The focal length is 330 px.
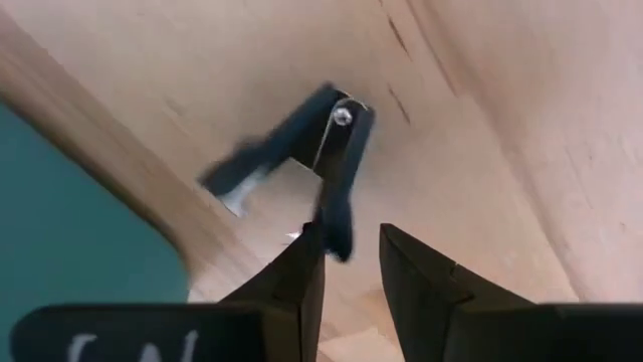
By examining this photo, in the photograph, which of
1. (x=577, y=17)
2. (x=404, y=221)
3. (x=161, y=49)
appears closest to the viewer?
(x=577, y=17)

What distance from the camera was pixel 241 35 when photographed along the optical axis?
0.103 m

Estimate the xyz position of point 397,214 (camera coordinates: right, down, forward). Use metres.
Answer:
(0.029, 0.012, 0.131)

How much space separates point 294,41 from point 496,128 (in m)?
0.071

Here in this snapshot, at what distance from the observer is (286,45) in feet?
0.337

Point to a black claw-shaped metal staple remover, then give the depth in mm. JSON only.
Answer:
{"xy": [322, 151], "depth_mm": 102}

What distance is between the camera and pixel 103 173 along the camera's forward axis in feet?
0.459

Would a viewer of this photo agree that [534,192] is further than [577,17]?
Yes

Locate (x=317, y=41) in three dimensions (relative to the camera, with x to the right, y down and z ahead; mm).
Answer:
(-2, -44, 101)

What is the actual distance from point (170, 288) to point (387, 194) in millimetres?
99

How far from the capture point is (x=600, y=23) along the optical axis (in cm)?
8.8

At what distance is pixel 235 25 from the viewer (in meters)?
0.102

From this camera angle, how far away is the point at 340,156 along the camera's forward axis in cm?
10.0

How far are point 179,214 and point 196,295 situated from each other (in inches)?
2.20

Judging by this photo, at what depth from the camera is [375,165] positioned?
0.395 feet

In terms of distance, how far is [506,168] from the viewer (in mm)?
114

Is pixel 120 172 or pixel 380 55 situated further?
pixel 120 172

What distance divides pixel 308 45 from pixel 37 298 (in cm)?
11.0
